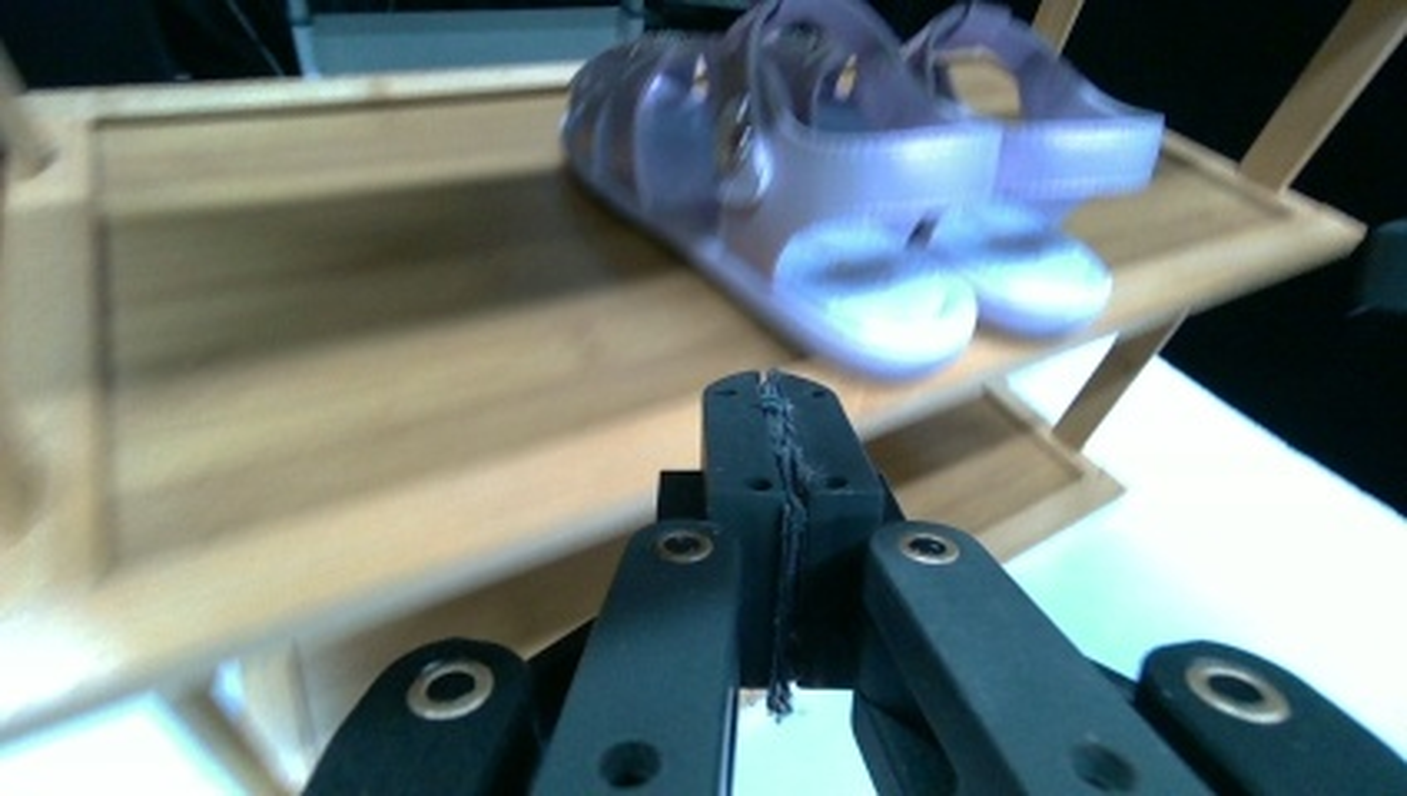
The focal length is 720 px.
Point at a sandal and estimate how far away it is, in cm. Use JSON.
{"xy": [764, 140], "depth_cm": 17.5}
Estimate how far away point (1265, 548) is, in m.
0.427
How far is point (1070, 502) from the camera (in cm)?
41.8
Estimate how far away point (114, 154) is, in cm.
22.2
